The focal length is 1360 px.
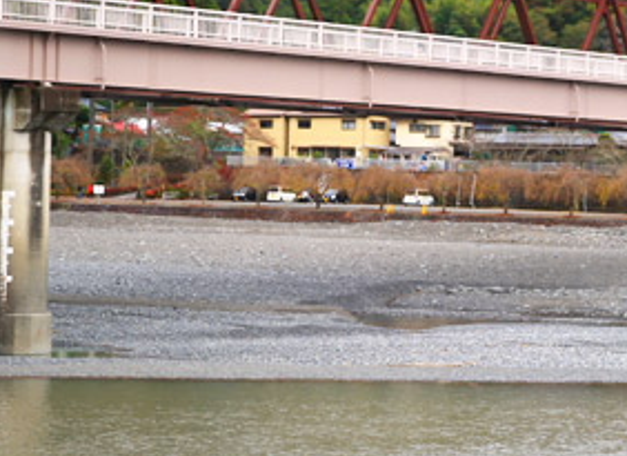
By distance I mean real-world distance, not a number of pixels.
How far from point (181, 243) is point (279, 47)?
33964mm

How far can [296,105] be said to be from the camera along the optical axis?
41.0 meters

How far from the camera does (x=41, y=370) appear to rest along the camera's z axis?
29267mm

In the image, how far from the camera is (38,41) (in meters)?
33.6

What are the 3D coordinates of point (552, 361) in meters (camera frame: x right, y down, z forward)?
(5.46, 3.06, 30.90)

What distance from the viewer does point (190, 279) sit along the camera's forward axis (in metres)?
52.2

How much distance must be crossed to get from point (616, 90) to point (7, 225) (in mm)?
24968

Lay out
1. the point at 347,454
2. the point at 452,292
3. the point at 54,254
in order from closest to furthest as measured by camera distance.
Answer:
the point at 347,454
the point at 452,292
the point at 54,254

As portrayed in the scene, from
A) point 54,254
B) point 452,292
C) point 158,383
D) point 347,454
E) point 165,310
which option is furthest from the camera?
point 54,254

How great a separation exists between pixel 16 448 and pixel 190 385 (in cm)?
664

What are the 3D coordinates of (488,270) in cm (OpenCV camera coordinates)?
(740, 180, 5740)

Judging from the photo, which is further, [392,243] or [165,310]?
[392,243]

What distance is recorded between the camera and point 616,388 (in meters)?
27.4

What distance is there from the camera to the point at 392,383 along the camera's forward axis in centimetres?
2804

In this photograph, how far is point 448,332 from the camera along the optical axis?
3719 centimetres

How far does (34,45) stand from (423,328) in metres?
13.4

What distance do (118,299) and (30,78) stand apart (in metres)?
12.4

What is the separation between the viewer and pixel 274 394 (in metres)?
26.7

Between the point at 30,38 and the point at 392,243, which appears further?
the point at 392,243

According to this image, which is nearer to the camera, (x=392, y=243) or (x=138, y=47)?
(x=138, y=47)

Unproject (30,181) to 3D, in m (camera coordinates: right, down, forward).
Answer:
(-6.74, -1.14, 33.26)

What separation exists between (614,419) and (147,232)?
57555mm

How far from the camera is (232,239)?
75.0m
